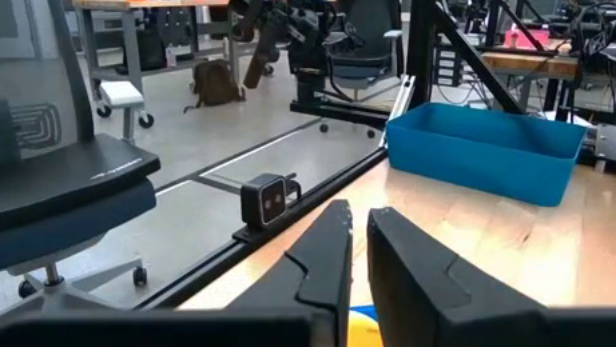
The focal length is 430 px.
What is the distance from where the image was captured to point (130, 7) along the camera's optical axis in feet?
10.68

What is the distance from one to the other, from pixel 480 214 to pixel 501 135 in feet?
0.79

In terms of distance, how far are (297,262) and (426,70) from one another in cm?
74.8

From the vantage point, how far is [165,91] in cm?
422.6

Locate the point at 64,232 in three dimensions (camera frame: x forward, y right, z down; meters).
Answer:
(1.048, -0.574, 0.139)

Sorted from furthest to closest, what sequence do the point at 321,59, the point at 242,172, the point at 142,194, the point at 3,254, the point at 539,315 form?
the point at 242,172
the point at 142,194
the point at 3,254
the point at 321,59
the point at 539,315

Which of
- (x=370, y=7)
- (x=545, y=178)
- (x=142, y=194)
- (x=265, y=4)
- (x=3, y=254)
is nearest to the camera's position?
(x=545, y=178)

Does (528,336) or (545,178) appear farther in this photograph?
(545,178)

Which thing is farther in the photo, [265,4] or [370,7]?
[370,7]

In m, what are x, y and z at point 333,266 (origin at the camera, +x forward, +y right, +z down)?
(0.071, 0.004, 0.015)

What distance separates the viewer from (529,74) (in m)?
1.77

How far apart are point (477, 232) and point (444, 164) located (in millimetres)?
143

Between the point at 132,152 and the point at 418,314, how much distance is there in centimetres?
129.3

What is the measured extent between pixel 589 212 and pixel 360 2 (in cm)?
317.7

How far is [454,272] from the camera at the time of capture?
6.8 cm

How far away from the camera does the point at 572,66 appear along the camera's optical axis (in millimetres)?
1676

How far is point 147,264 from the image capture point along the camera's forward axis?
68.51 inches

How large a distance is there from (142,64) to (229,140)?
1247 mm

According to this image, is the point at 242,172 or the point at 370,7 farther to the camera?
the point at 370,7

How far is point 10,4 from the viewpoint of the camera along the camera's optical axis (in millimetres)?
1094

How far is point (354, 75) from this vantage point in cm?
341.6

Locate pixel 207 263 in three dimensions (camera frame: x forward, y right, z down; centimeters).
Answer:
(41.9, -9.4, 8.5)

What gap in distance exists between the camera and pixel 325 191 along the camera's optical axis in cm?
56.6
